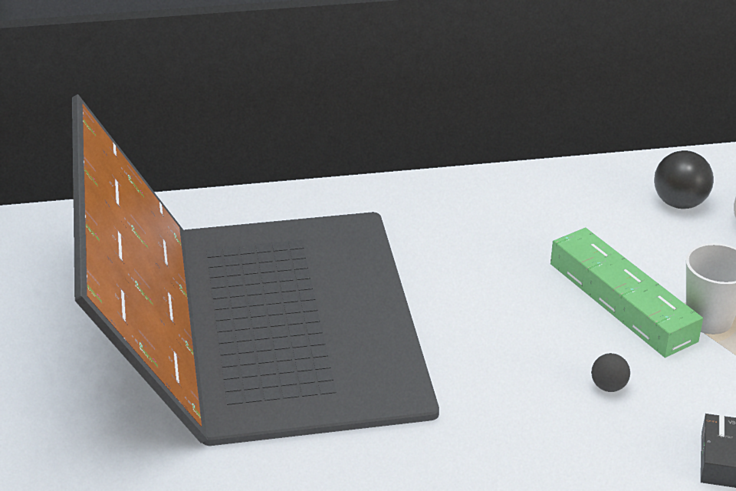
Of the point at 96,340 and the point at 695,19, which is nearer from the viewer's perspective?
the point at 96,340

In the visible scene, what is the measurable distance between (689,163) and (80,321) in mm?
729

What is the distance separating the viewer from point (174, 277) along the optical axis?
1.568 m

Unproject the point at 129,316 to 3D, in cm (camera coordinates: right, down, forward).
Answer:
(-22.7, 6.8, 137.6)

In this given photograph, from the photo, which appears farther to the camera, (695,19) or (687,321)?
(695,19)

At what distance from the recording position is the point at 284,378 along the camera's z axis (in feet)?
4.868

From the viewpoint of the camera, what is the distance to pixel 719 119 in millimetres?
2112

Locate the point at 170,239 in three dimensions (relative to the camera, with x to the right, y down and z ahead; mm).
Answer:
(-222, -6, 1623)

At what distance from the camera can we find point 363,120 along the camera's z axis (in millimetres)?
2013

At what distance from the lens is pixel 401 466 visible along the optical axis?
4.604 ft

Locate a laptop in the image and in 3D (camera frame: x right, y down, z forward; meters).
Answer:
[244, 308], at (-0.134, 0.069, 1.574)

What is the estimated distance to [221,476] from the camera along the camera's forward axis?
139.0 cm

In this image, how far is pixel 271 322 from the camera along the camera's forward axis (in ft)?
5.102

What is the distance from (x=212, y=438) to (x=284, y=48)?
0.681m

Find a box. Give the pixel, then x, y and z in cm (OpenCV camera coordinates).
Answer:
(626,292), at (28.0, 5.1, 156.5)

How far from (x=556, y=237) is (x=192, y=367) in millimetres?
481

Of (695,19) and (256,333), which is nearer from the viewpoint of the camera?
(256,333)

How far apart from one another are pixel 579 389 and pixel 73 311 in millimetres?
555

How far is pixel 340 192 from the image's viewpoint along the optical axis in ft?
5.827
